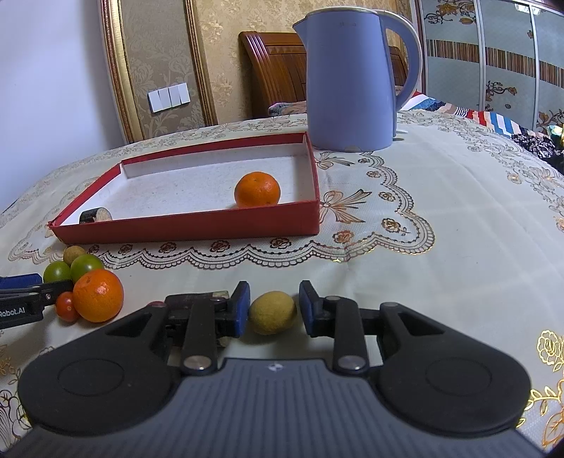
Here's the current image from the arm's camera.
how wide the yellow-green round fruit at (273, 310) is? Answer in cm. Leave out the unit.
2.5
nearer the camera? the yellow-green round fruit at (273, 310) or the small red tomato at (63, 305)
yellow-green round fruit
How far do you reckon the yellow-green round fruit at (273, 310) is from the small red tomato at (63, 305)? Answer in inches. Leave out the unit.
6.8
